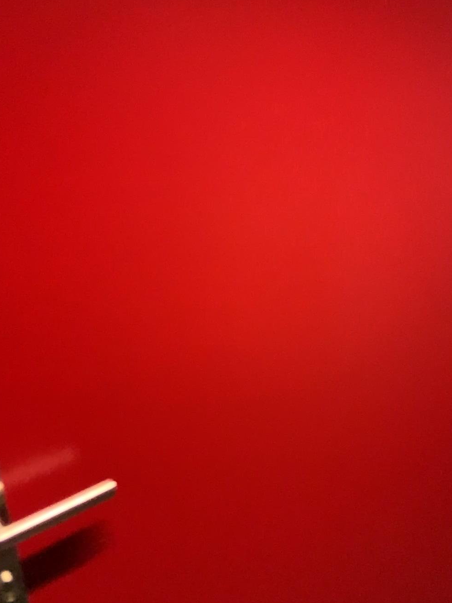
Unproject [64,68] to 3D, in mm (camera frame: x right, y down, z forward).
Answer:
(-161, -232, 722)

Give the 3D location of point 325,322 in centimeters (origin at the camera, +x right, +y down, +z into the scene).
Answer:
(13, 3, 98)

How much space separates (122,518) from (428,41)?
0.75 meters

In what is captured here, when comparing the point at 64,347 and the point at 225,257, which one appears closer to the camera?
the point at 64,347

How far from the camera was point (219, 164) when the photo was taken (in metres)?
0.85

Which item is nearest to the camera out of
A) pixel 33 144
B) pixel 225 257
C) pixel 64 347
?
pixel 33 144

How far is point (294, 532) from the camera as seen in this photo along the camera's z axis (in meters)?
1.01

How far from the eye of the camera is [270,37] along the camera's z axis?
86 centimetres

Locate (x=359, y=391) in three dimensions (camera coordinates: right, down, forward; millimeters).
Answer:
(193, 130, 1043)

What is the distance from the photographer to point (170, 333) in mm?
845

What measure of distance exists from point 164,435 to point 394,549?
501 mm

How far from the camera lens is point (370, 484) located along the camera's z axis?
109 cm

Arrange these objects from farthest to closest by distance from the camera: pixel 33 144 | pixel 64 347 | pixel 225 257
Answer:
pixel 225 257 → pixel 64 347 → pixel 33 144

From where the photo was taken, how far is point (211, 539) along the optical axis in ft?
3.04

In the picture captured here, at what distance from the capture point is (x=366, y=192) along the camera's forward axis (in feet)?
3.24

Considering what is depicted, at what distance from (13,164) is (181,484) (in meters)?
0.43

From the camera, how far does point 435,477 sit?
1178mm

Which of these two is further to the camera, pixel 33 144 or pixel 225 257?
pixel 225 257

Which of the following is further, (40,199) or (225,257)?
(225,257)

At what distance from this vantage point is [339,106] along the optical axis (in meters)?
0.94

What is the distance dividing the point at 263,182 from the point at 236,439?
1.07ft

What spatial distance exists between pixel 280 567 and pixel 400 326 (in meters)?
0.39

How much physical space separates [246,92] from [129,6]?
0.17m
